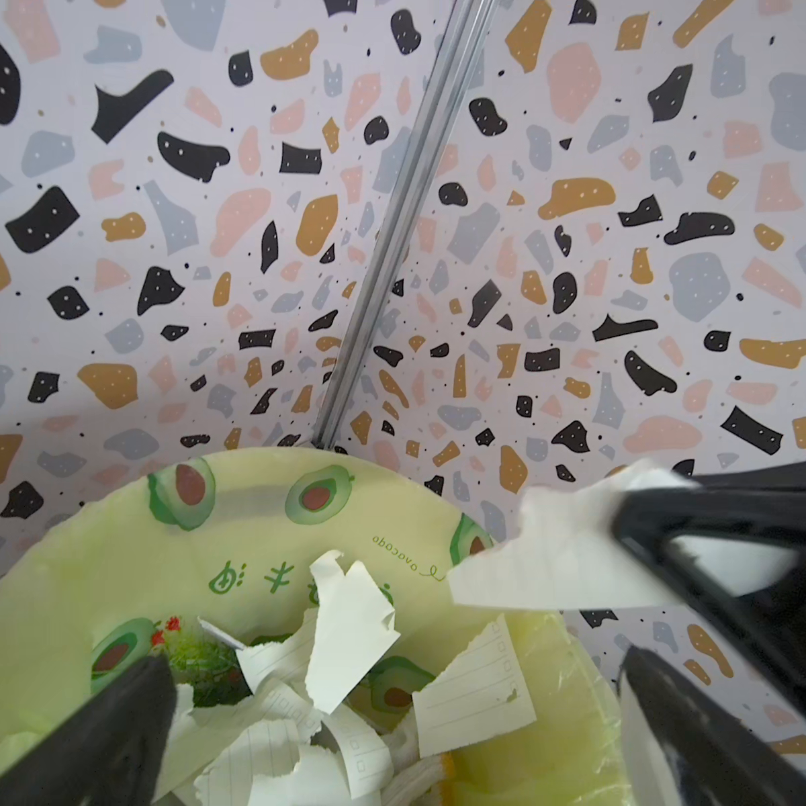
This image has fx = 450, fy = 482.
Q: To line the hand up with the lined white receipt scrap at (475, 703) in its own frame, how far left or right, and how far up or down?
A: It's 4.2 centimeters to the right and 15.2 centimeters down in the gripper's frame.
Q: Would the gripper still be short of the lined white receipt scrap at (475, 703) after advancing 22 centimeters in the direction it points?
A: Nope.
